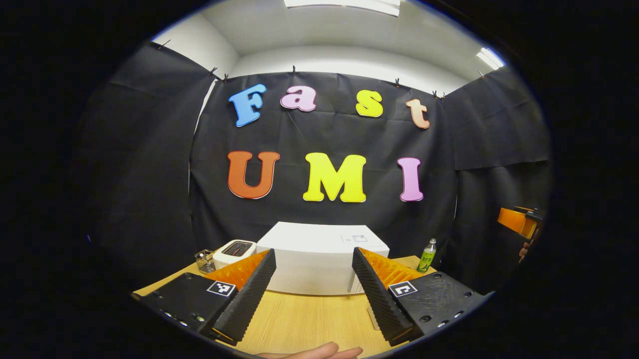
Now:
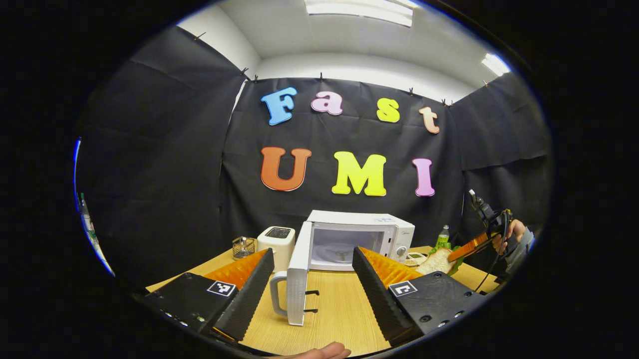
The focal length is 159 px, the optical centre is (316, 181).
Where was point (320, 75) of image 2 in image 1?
[293, 68]
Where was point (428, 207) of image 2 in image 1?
[416, 212]
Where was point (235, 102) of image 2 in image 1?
[203, 104]
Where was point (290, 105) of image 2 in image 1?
[259, 104]
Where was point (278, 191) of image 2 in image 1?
[246, 199]
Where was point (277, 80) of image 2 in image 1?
[247, 77]
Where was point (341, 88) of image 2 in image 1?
[315, 81]
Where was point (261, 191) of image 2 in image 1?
[229, 199]
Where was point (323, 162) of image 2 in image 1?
[293, 166]
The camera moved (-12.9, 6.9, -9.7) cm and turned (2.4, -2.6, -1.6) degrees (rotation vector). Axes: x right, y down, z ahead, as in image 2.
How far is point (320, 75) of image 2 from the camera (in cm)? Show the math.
Same point in image 1: (293, 68)
Lens distortion: too large to triangulate
Depth ~ 105.8 cm
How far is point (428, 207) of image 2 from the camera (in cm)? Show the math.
Same point in image 1: (416, 212)
Lens distortion: too large to triangulate
Depth ~ 86.9 cm
